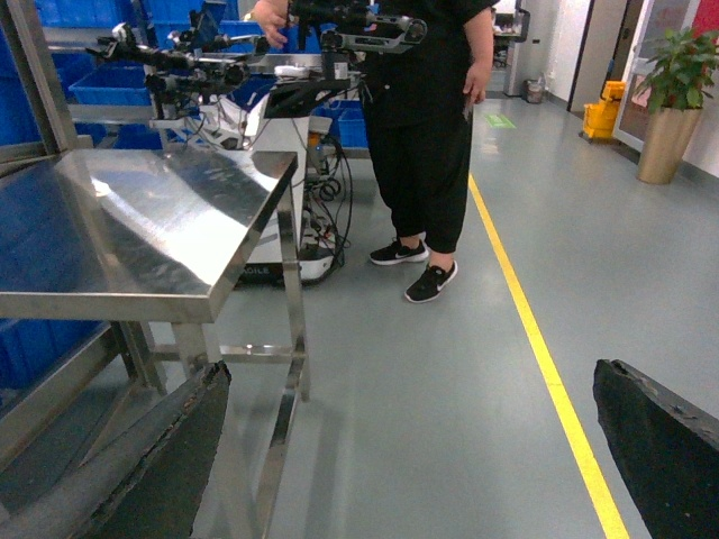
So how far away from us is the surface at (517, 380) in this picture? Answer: 60.2 inches
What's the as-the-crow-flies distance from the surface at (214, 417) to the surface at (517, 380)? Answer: 61.8 inches
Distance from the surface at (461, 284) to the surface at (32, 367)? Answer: 63.3 inches
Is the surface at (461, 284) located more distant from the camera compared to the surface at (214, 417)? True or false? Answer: true
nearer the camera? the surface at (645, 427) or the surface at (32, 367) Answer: the surface at (645, 427)
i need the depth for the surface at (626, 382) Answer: 3.6 inches
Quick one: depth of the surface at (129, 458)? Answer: 2.7 inches
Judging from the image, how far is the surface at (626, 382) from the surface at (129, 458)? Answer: 3.6 inches
